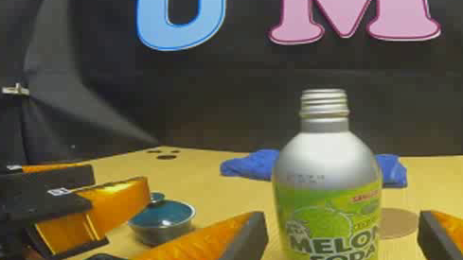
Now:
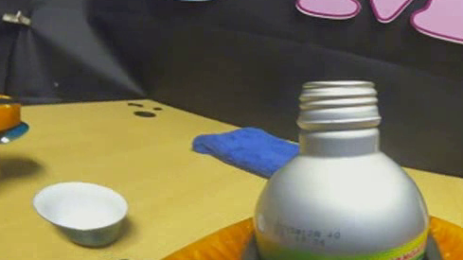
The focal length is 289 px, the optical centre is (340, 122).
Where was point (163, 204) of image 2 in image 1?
[212, 214]
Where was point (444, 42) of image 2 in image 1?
[401, 42]
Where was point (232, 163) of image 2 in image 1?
[257, 177]
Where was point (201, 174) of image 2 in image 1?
[234, 189]
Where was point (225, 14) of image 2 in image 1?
[211, 56]
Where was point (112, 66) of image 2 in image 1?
[120, 121]
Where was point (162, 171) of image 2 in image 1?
[201, 195]
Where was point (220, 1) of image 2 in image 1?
[203, 46]
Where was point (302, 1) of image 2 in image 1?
[274, 33]
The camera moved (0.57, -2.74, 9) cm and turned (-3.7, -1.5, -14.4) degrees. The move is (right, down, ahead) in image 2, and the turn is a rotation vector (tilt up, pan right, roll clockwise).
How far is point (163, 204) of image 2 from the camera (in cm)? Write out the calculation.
Same point in image 1: (212, 214)
Lens distortion: too large to triangulate
Estimated depth ≈ 25.1 cm
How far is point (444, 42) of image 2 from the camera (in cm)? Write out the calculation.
Same point in image 1: (401, 42)
Lens distortion: too large to triangulate
Estimated depth ≈ 46.0 cm
